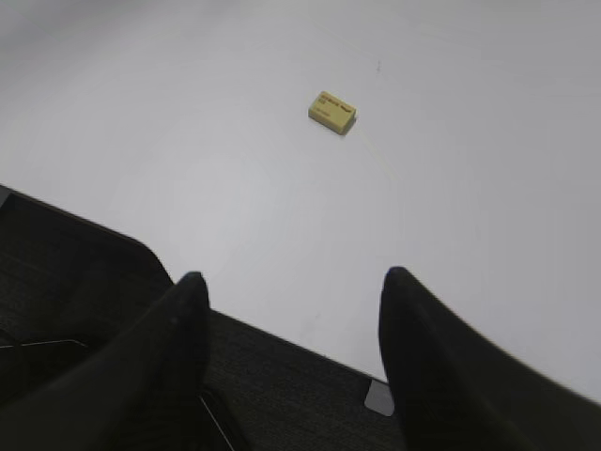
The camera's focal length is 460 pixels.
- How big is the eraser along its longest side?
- Approx. 3.4 cm
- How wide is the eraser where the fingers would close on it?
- Approx. 2.4 cm
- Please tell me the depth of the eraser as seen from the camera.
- Approx. 36.0 cm
